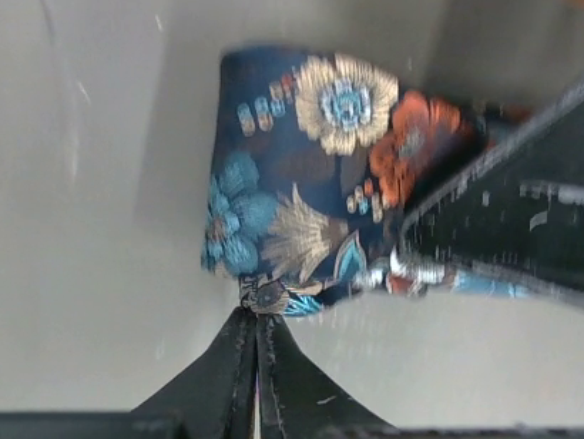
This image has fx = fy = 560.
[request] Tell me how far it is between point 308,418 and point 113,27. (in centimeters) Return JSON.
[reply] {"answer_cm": 11.6}
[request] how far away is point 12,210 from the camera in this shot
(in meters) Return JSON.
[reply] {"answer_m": 0.145}
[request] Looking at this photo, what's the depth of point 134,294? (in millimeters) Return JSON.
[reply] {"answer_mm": 159}
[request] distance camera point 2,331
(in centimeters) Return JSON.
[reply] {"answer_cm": 14.9}
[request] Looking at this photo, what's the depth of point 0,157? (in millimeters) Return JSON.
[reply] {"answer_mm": 142}
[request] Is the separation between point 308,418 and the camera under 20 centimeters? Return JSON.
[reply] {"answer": true}
